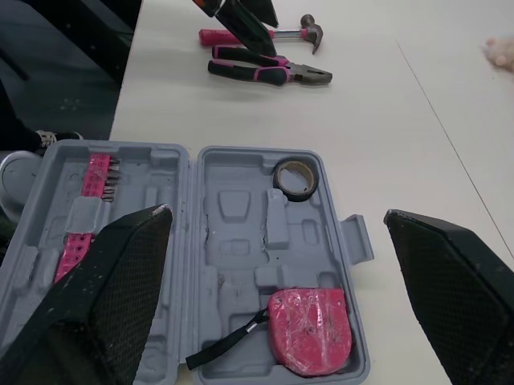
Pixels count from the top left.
Can the hand, opened 0.8 inches, get around the tape roll?
Answer: no
Depth check: which is nearer the camera, the black strap located at (x=220, y=348) or the tool case?
Answer: the black strap
What distance separates the tape roll from the camera in inches?
Answer: 12 inches
